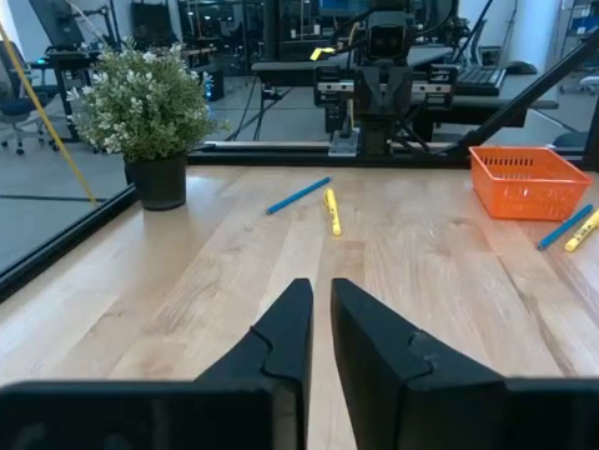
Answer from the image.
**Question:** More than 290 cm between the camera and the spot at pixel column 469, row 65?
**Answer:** No

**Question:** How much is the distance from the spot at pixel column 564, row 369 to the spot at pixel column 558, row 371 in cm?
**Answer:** 0.6

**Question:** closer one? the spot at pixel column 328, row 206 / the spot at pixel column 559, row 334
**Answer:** spot at pixel column 559, row 334

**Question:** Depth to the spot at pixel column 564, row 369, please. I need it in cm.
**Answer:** 29.4

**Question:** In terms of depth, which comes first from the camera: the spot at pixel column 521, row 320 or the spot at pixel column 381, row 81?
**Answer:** spot at pixel column 521, row 320

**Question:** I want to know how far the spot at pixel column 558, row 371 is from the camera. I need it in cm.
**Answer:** 29.2

